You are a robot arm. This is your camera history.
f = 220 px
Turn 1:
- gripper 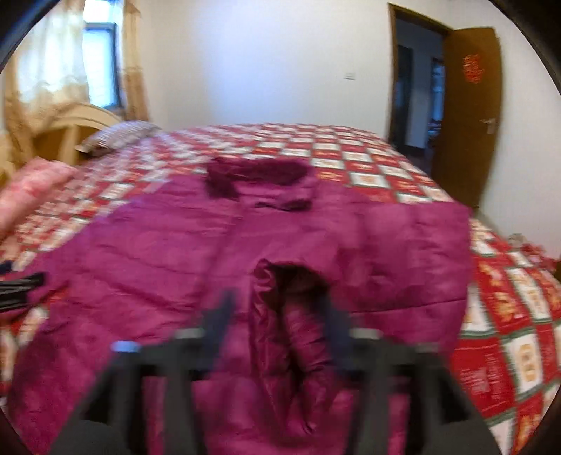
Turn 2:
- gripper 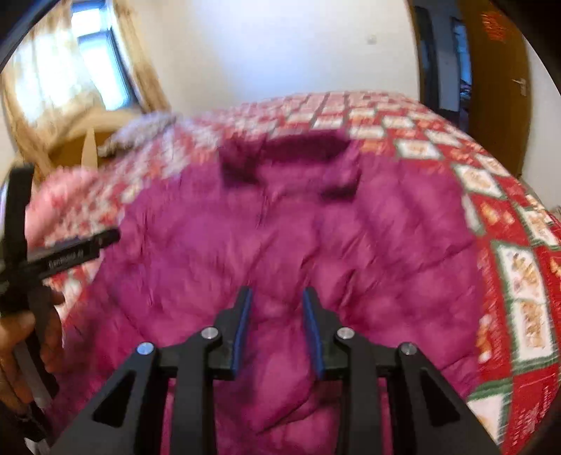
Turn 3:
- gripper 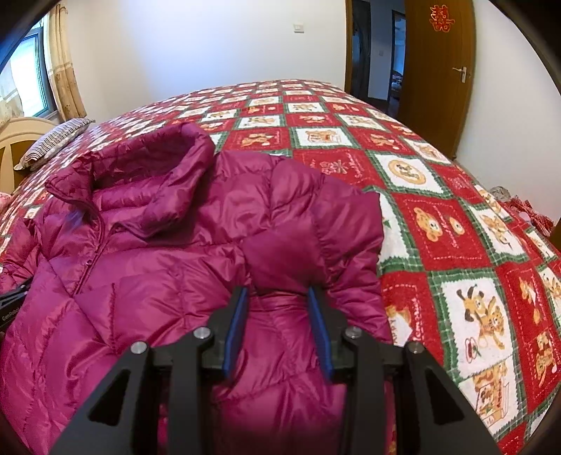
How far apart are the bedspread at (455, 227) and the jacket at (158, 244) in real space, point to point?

Approx. 260 millimeters

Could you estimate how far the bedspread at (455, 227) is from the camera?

Approx. 153 millimeters

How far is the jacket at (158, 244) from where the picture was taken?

Approx. 137 millimeters

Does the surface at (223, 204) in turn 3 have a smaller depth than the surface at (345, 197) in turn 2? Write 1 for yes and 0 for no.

1

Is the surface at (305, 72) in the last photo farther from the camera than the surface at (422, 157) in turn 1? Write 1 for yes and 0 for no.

0

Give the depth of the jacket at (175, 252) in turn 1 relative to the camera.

Approx. 243 millimeters

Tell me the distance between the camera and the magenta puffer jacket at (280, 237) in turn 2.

Approx. 186 millimeters

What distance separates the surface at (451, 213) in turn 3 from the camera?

Approx. 166 millimeters

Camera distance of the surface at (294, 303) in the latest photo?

Approx. 116 millimeters

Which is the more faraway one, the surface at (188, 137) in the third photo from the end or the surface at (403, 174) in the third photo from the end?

The surface at (188, 137) in the third photo from the end

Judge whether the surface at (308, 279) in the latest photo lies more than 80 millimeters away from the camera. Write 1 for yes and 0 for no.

1

